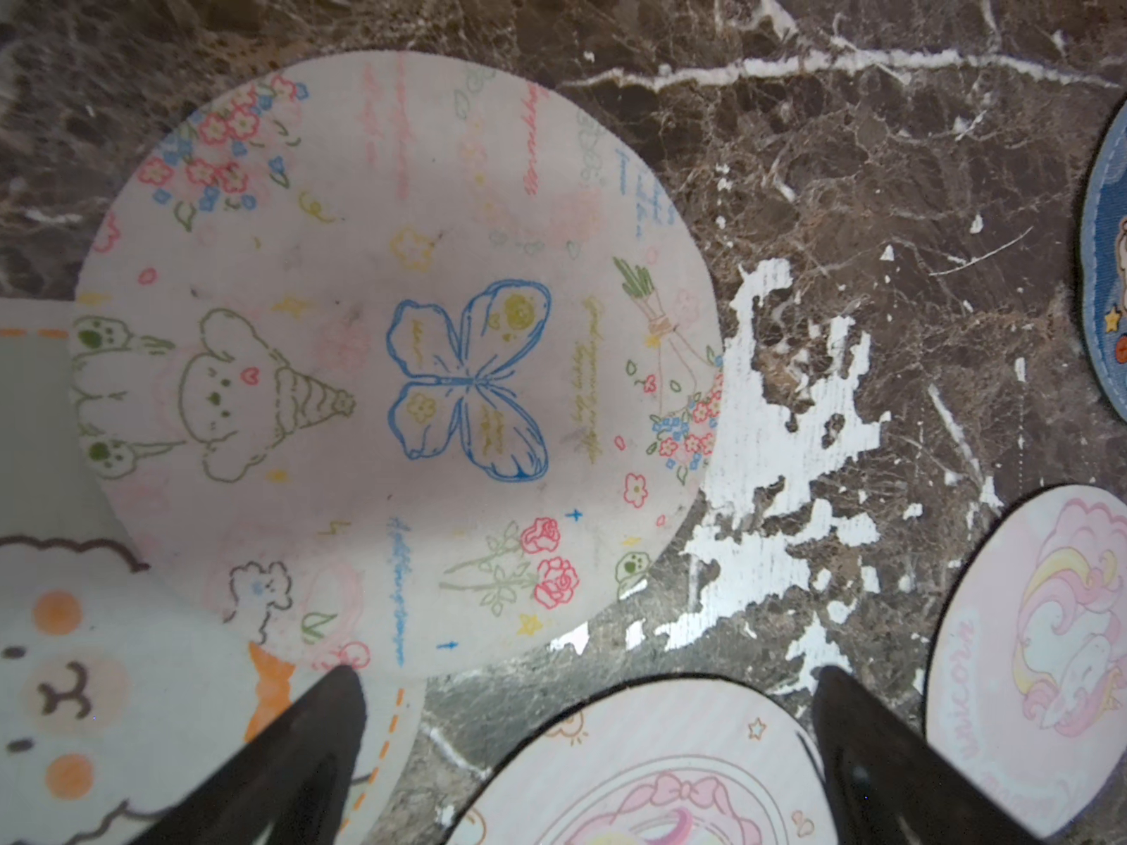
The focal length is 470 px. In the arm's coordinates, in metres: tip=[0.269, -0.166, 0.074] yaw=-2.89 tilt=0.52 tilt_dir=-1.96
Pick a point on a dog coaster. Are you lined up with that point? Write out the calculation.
Dog coaster: at (400, 351)
Going straight down, the gripper lands at: (527, 574)
Offset right in the picture ≈ -0.038 m
Offset up in the picture ≈ 0.066 m
Picture right, in the arm's axes = (cos(yaw), sin(yaw)) = (cos(-2.89), sin(-2.89)) = (-0.969, -0.249)
Picture up, in the arm's axes = (-sin(yaw), cos(yaw)) = (0.249, -0.969)
Move = offset right × picture right + offset up × picture up = -0.038 × (-0.969, -0.249) + 0.066 × (0.249, -0.969) = (0.053, -0.054) m
Goal = tip + move = (0.269, -0.166) + (0.053, -0.054) = (0.322, -0.220) m
Length of the move = √(0.053² + (-0.054)²) = 0.076 m
Lined up (within 0.02 m)? 0.076 ≥ 0.02, so no
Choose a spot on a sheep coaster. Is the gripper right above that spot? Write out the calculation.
Sheep coaster: at (70, 659)
Going straight down, the gripper lands at: (527, 574)
Offset right in the picture ≈ -0.117 m
Offset up in the picture ≈ -0.008 m
Picture right, in the arm's axes = (cos(yaw), sin(yaw)) = (cos(-2.89), sin(-2.89)) = (-0.969, -0.249)
Picture up, in the arm's axes = (-sin(yaw), cos(yaw)) = (0.249, -0.969)
Move = offset right × picture right + offset up × picture up = -0.117 × (-0.969, -0.249) + (-0.008) × (0.249, -0.969) = (0.111, 0.037) m
Goal = tip + move = (0.269, -0.166) + (0.111, 0.037) = (0.380, -0.129) m
Length of the move = √(0.111² + 0.037²) = 0.117 m
Lined up (within 0.02 m)? 0.117 ≥ 0.02, so no
